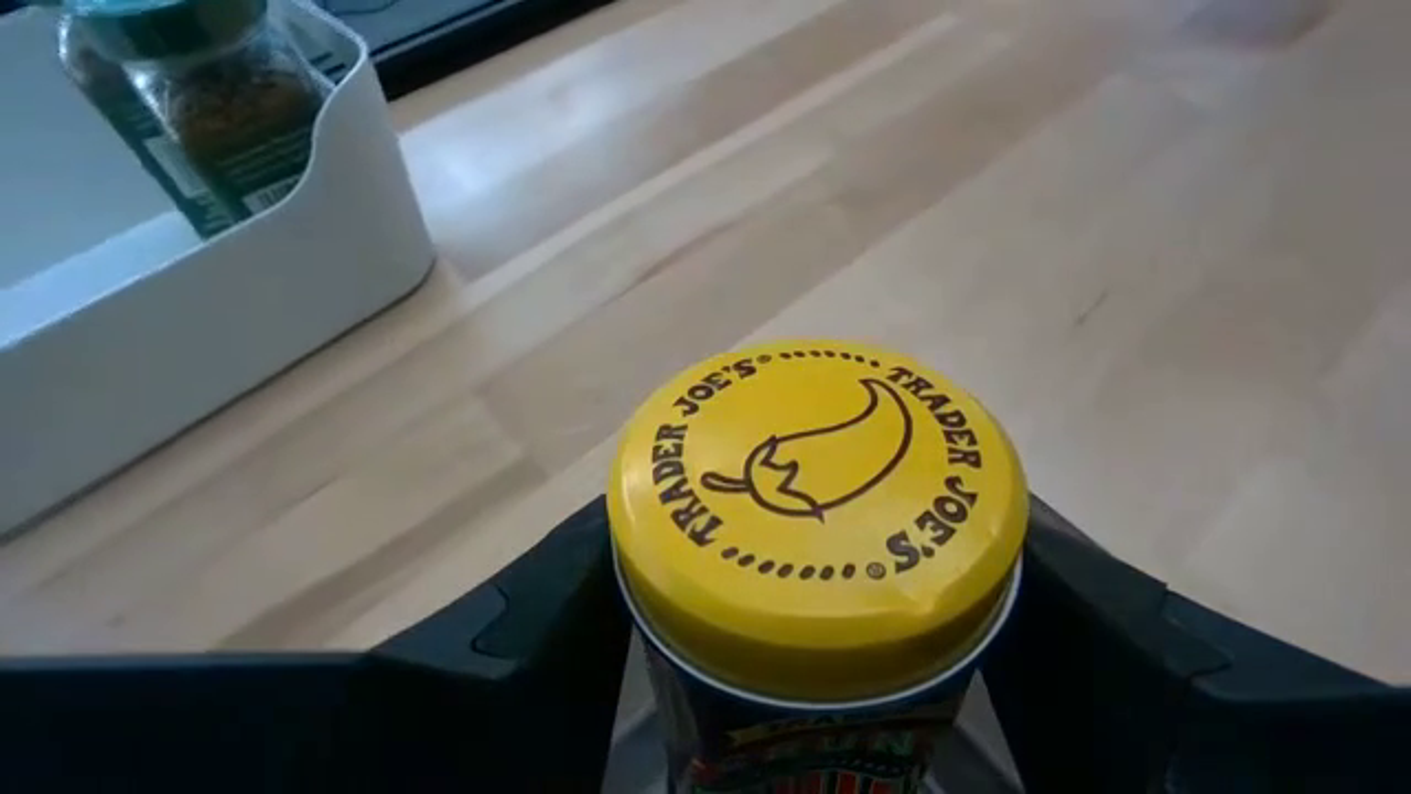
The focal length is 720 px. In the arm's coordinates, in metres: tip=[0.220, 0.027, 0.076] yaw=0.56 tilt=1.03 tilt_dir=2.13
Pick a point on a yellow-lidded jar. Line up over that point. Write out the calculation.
Yellow-lidded jar: pixel (816, 490)
Where the gripper would land: (777, 528)
Gap right in the image ≈ 0.002 m
Gap up in the image ≈ -0.010 m, ignoring height (the point only appears above the landing spot because of the viewpoint)
Image right, in the arm's axes = (cos(yaw), sin(yaw)) = (cos(0.56), sin(0.56)) = (0.847, 0.531)
Image up, in the arm's axes = (-sin(yaw), cos(yaw)) = (-0.531, 0.847)
Move = gap right × image right + gap up × image up = 0.002 × (0.847, 0.531) + (-0.010) × (-0.531, 0.847) = (0.007, -0.007) m
Target = tip + move = (0.220, 0.027) + (0.007, -0.007) = (0.227, 0.020) m
Length of the move = √(0.007² + (-0.007)²) = 0.010 m
Lined up before the move (within 0.02 m)? 0.010 < 0.02, so yes
